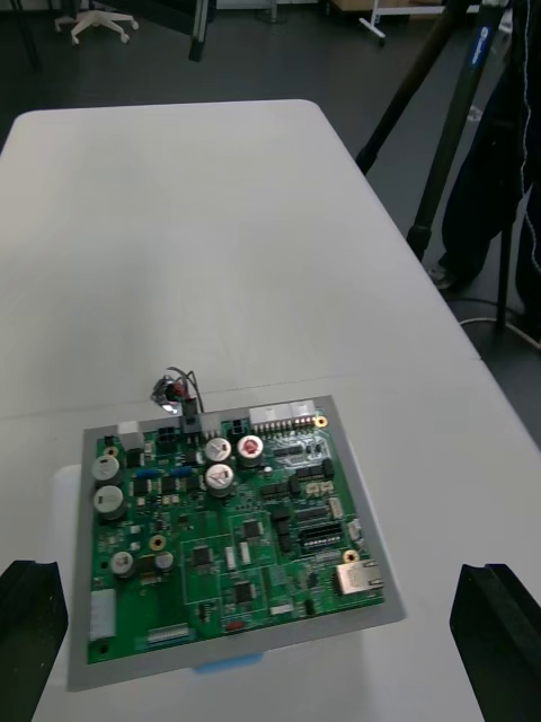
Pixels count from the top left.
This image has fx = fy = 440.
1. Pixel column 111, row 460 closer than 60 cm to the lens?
yes
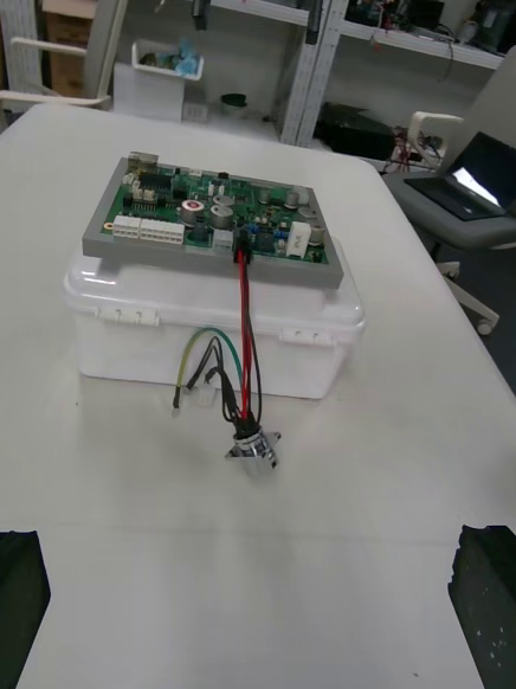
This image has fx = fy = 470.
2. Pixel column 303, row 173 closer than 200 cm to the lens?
yes
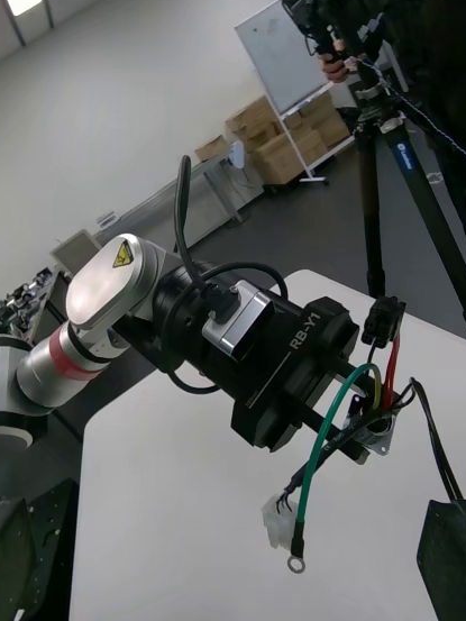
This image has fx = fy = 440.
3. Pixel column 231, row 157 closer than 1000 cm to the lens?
yes
